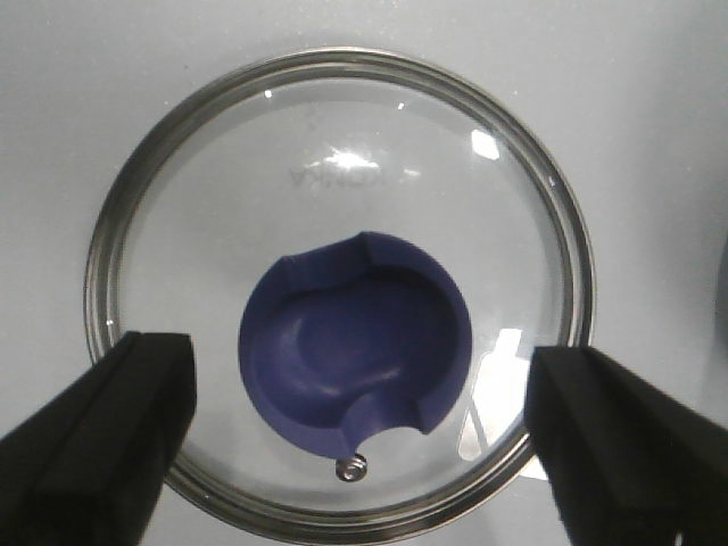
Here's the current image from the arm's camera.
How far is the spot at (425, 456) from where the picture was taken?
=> It's roughly 0.213 m from the lens.
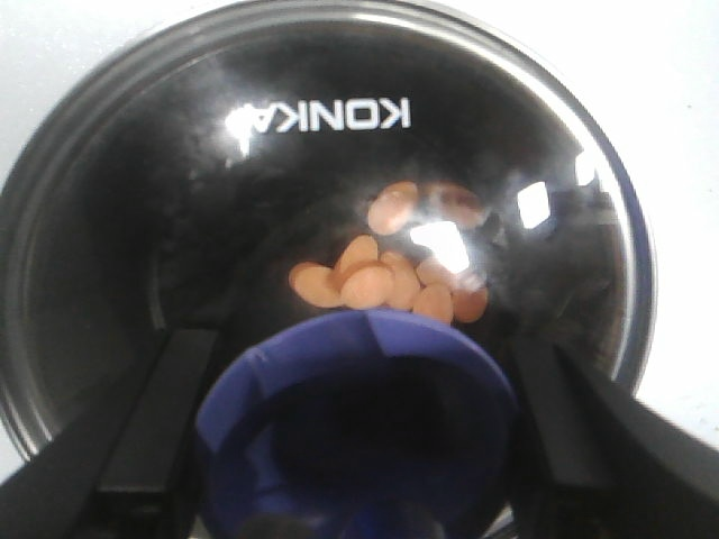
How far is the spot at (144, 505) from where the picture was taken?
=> It's roughly 0.075 m from the lens.
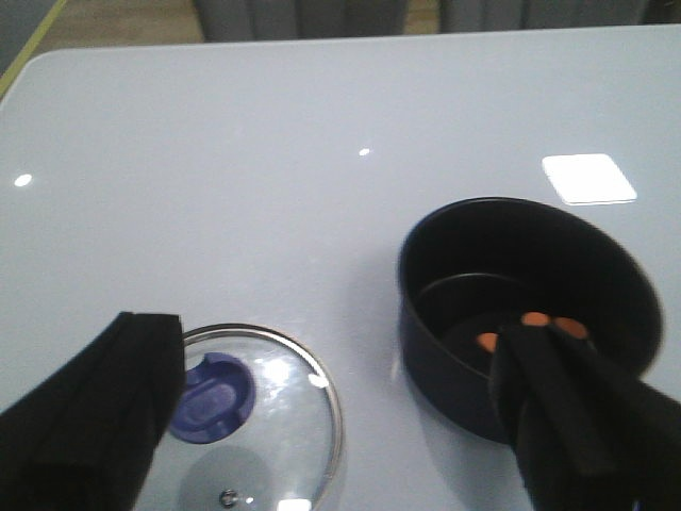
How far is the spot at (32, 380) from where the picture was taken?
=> It's roughly 0.400 m from the lens.
